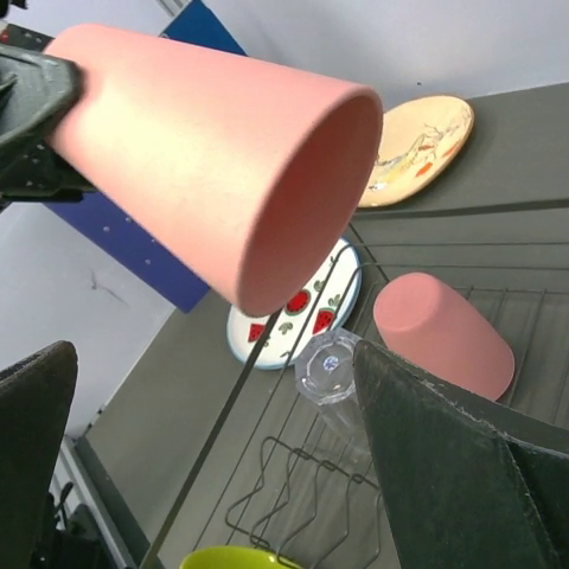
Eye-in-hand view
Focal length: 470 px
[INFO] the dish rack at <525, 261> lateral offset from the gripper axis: Right 11.3 inches.
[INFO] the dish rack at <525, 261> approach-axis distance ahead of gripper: 8.5 inches.
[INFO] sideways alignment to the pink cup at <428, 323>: Right 5.7 inches.
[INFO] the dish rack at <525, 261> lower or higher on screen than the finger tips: Higher.
